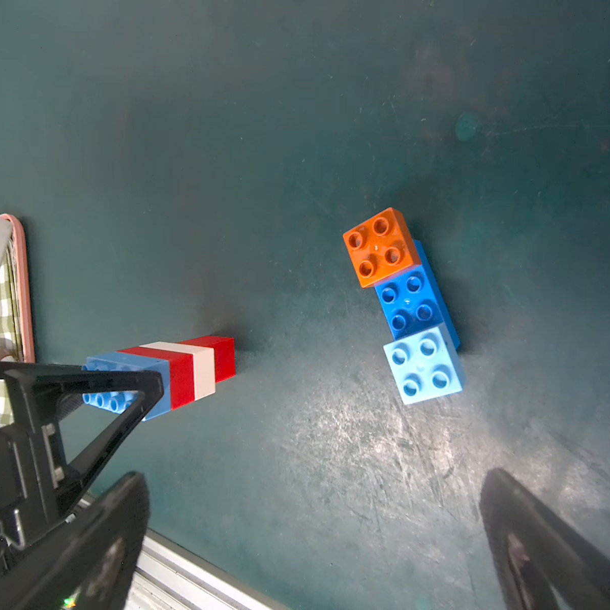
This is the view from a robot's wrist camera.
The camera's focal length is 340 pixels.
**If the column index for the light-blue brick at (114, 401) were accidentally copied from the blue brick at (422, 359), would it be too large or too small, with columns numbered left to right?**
Too large

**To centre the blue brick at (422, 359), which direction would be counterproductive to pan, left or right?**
Left

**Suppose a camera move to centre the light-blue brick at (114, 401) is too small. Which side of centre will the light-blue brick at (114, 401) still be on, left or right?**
Left

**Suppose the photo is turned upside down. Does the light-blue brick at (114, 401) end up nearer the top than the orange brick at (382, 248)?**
Yes

